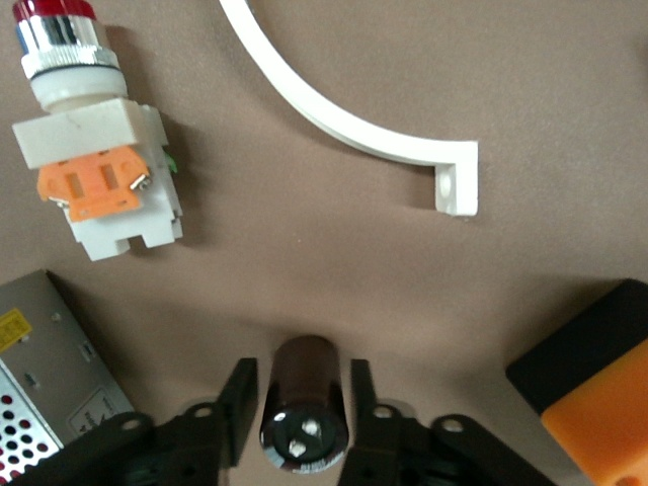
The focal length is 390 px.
How far away from the viewer does the metal box @ x=51, y=386 sit? Answer in a sentence.

Its depth is about 13.9 centimeters.

Compared with the surface at x=193, y=157, is the capacitor @ x=305, y=406 farther from the camera? True or false?

false

How far away does the surface at x=376, y=27 sit from the point where this was shot? Answer in a sentence.

The depth is 14.0 centimeters.

How far is the capacitor @ x=305, y=406 located from the surface at x=415, y=304? Tell me briefly.

Approximately 6.6 centimeters.

